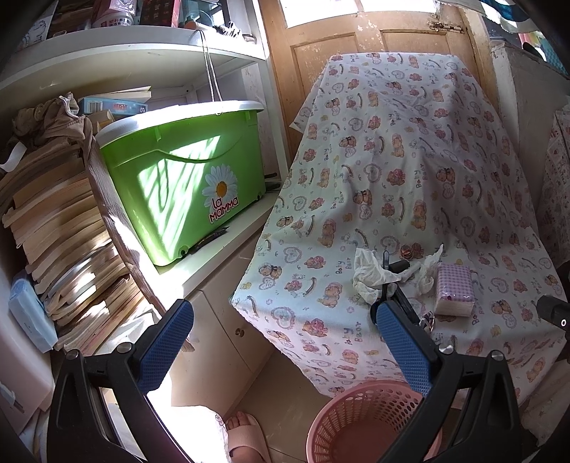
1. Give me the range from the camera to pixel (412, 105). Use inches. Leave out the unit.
13.4
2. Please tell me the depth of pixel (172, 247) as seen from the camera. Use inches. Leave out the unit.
14.4
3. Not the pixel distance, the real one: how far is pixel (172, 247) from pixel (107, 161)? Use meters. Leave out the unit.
0.196
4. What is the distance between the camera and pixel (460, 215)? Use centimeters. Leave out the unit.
28.7
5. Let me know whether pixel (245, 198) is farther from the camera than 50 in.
no
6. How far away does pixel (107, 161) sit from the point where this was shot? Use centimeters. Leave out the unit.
22.9
